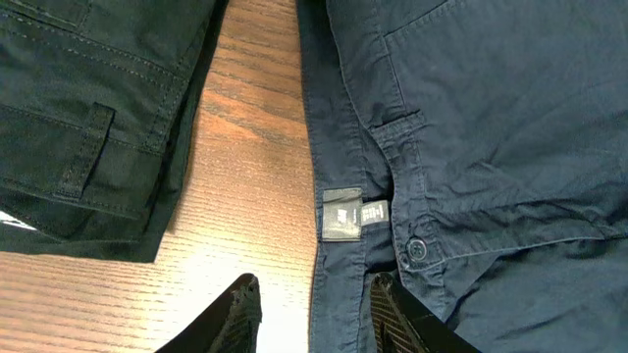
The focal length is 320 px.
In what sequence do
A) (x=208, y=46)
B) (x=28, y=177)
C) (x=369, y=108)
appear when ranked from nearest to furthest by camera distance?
(x=28, y=177) < (x=208, y=46) < (x=369, y=108)

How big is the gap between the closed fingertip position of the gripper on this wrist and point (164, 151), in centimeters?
14.3

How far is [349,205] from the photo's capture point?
243 millimetres

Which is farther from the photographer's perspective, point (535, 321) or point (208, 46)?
point (535, 321)

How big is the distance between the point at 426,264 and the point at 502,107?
5.82 inches

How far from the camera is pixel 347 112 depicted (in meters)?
0.245

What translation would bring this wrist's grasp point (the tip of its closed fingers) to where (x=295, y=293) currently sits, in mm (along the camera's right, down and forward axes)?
(-15, 55, 146)

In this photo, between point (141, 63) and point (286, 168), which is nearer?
point (141, 63)

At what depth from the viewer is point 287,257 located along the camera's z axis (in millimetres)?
241

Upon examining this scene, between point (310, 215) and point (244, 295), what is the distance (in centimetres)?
16.5

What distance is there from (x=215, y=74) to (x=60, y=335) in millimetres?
210

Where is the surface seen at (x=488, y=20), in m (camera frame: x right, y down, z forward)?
(0.144, -0.132, 0.265)

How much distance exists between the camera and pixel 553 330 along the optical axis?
0.848 feet

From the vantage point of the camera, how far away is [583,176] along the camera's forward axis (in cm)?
27.1

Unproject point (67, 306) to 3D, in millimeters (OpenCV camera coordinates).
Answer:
(-171, 89, 216)

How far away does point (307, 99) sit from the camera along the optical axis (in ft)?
0.786

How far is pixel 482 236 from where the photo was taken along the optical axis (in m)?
0.247

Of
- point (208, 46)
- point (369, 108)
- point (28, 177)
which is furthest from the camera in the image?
point (369, 108)

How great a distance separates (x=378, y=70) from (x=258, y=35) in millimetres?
94

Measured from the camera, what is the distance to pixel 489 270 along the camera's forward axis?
0.815 feet

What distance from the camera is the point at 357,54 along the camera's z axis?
0.799 ft

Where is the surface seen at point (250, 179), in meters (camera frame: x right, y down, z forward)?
(-0.048, 0.002, 0.235)

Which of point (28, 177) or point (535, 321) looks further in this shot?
point (535, 321)

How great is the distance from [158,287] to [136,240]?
0.180 feet

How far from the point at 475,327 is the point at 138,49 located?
0.992 ft

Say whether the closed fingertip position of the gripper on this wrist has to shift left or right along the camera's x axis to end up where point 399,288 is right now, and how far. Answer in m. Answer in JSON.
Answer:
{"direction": "right", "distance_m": 0.023}

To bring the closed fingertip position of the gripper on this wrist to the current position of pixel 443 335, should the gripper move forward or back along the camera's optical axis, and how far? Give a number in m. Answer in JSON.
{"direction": "back", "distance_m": 0.034}
